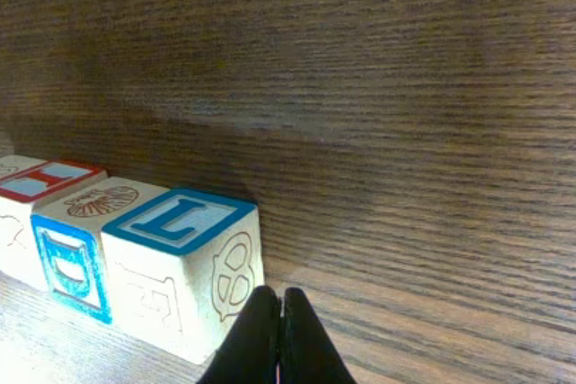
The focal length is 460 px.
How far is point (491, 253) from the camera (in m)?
0.095
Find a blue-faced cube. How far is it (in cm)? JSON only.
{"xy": [184, 242], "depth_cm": 10.8}
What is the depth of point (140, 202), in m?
0.131
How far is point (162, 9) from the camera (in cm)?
12.2
